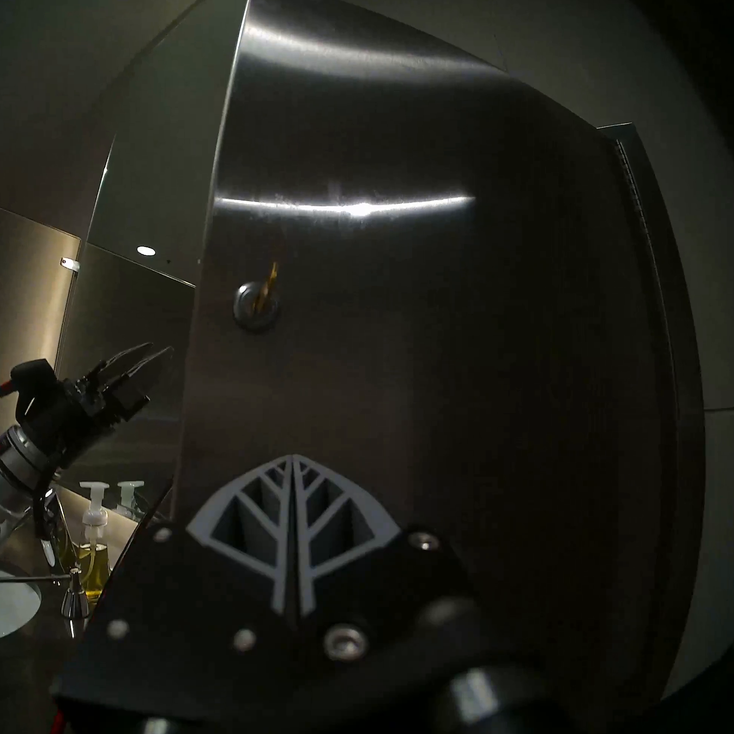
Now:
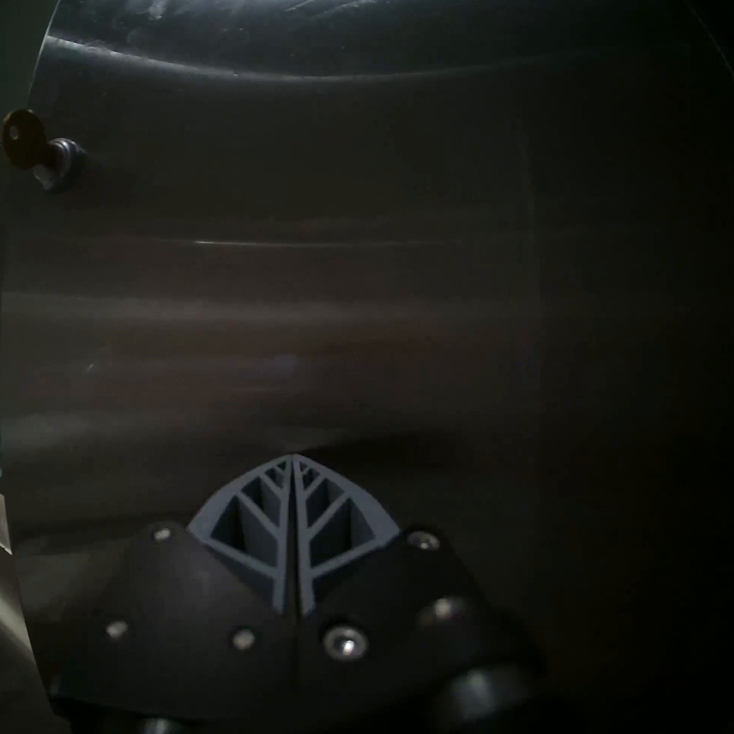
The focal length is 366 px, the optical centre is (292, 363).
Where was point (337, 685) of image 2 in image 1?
on the gripper
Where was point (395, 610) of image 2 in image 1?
on the gripper
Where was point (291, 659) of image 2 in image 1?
on the gripper
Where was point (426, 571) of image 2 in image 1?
on the gripper
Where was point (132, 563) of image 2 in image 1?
on the gripper
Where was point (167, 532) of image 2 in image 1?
on the gripper
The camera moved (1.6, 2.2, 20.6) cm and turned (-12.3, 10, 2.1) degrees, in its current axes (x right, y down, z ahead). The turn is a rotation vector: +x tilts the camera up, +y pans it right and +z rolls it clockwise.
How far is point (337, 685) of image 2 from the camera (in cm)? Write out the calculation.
In image 1: it moves with the camera, so can't triangulate
Depth ~ 4.5 cm
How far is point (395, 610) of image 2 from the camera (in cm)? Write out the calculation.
In image 1: it moves with the camera, so can't triangulate
Depth ~ 5.8 cm
